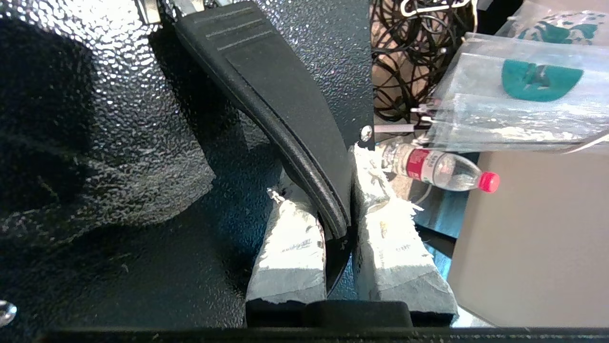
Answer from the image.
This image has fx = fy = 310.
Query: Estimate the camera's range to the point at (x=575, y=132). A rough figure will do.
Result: about 410 millimetres
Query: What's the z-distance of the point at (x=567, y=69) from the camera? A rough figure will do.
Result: about 401 millimetres
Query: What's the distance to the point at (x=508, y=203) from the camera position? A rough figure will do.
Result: about 586 millimetres
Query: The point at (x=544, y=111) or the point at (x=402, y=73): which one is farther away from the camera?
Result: the point at (x=402, y=73)
